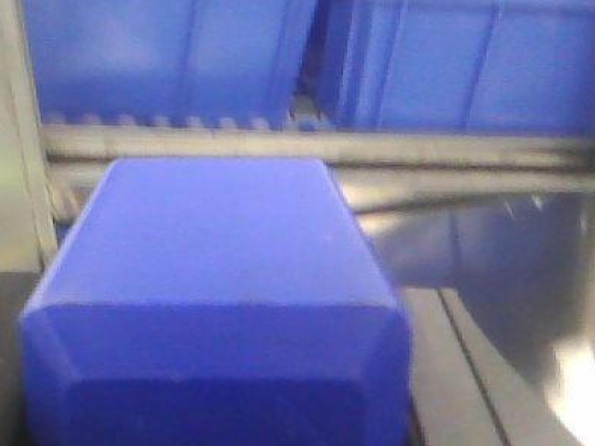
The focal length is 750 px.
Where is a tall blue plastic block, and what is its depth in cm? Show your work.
Pixel: (218, 334)
Opposite edges: (24, 363), (408, 363)
Apparent size = 408 - 24 = 384 px
Actual size ~ 4.0 cm
Depth = focal length * actual size / apparent size = 750 * 4.0 / 384 = 7.8 cm
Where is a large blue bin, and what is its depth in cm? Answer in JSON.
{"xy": [168, 15], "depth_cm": 70.6}
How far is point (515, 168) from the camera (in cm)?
76.9
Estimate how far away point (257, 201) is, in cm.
10.6
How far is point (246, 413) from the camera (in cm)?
7.4
